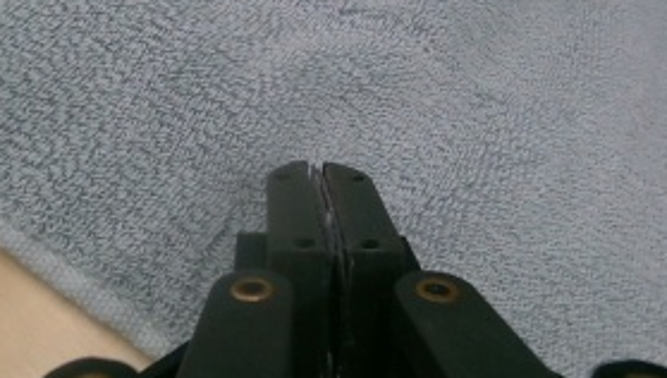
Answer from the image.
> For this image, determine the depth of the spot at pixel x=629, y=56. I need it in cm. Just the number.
20.6
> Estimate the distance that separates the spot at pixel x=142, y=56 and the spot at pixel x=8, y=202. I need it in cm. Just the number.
5.3
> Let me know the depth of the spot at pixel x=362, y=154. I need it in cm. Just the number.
14.3
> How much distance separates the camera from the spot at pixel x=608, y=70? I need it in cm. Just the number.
19.8
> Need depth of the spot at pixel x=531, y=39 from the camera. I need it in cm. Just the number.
19.2
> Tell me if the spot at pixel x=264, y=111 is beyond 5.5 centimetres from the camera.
yes
